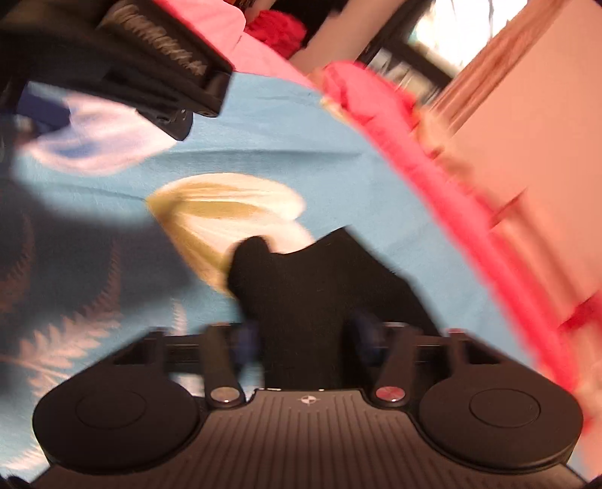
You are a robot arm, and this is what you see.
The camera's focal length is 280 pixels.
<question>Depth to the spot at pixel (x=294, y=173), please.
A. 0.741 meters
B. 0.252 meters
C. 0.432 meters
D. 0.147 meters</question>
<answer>B. 0.252 meters</answer>
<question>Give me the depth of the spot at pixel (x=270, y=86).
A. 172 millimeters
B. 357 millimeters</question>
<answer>B. 357 millimeters</answer>
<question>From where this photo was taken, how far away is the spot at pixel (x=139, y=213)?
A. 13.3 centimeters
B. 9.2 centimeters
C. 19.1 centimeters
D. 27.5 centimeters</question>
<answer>A. 13.3 centimeters</answer>
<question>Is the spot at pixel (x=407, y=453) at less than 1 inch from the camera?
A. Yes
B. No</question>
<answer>B. No</answer>
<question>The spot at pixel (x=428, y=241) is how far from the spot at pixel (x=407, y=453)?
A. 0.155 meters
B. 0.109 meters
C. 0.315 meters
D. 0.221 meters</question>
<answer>C. 0.315 meters</answer>
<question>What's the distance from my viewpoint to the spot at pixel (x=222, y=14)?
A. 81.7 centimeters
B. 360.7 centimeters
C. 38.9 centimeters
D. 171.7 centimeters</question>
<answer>C. 38.9 centimeters</answer>
